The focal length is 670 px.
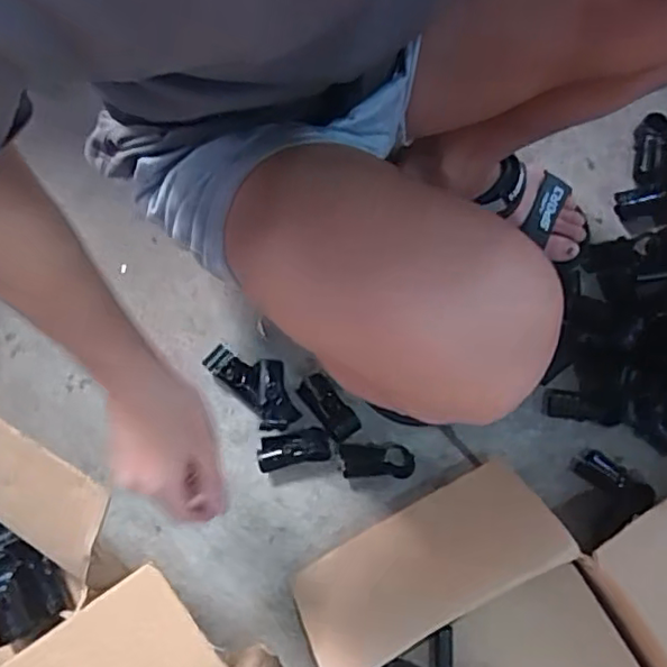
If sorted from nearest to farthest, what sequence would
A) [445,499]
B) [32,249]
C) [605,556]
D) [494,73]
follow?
[32,249]
[494,73]
[605,556]
[445,499]

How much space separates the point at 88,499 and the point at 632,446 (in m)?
0.593

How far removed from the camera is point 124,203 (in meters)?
0.854

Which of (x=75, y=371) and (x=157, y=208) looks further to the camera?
(x=75, y=371)

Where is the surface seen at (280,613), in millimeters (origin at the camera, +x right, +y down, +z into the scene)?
(-59, 308, 742)

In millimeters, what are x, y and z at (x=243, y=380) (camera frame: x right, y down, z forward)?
(-105, 54, 785)

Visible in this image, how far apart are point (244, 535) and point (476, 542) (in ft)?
0.872

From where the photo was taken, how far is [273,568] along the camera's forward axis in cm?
75.8

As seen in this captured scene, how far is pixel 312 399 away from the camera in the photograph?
0.792 metres

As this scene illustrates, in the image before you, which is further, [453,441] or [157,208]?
[453,441]

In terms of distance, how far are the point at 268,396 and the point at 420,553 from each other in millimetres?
234

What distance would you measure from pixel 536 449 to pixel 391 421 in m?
0.167

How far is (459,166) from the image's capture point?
73.5 cm

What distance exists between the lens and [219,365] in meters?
0.788

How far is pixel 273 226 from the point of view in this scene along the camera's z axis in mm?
455

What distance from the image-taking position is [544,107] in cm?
57.2

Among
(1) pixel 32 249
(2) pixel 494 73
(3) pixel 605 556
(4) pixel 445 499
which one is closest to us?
(1) pixel 32 249

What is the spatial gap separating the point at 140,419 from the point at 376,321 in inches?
8.84

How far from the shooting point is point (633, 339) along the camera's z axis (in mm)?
754

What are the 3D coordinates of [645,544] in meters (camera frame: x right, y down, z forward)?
(0.294, 0.199, 0.636)

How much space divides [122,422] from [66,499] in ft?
0.457

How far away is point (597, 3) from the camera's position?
1.526 feet

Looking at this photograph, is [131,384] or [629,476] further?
[629,476]
